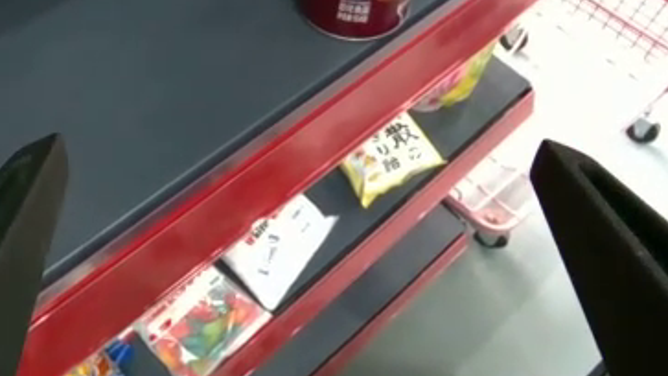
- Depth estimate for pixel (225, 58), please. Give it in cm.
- 31.9 cm
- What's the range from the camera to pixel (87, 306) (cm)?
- 25.2 cm
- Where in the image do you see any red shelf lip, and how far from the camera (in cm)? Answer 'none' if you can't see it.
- (278, 194), 31.6 cm
